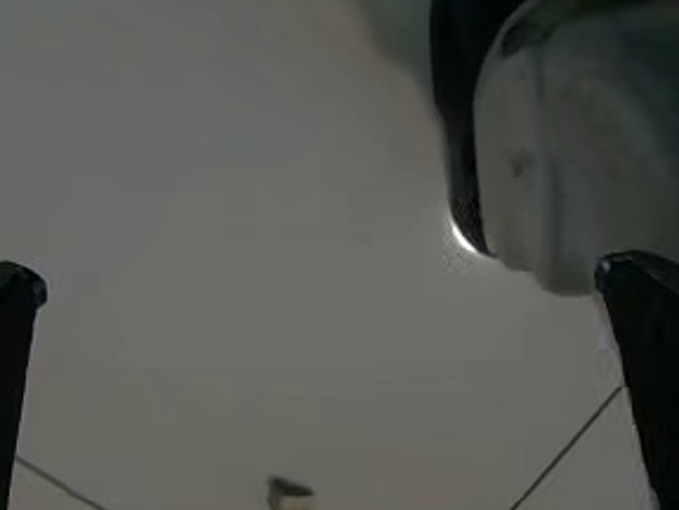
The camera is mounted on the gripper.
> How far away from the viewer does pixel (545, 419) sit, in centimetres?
The camera is 71.9 cm from pixel (545, 419).
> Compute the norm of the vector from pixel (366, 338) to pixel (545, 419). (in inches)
Close to 5.6 in.
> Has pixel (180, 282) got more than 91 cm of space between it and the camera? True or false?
False
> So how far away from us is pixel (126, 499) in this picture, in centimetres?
That's 73.1 cm.
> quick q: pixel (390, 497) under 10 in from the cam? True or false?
False
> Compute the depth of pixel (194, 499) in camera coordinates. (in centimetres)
73.2 cm.
